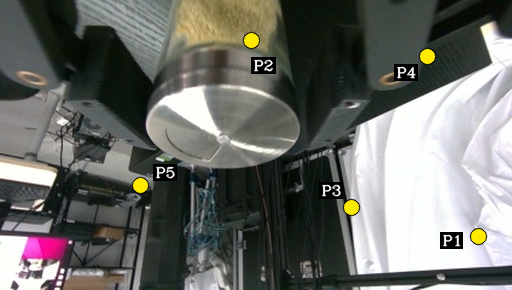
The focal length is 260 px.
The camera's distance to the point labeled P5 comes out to 2816mm.
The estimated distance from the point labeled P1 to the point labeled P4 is 1491mm.
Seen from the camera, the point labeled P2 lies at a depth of 75mm.
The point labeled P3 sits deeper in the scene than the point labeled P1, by 388mm.
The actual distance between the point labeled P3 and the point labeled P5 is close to 2189mm.
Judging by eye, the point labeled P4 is 192mm from the camera.
